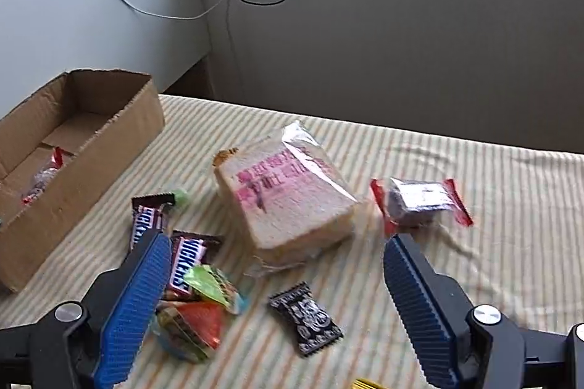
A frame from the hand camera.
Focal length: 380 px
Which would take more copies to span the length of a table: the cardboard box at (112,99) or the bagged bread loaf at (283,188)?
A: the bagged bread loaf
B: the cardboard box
A: the bagged bread loaf
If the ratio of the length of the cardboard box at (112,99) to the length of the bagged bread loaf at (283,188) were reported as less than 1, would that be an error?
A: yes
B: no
A: yes
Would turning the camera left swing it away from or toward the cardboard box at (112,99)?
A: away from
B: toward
B: toward
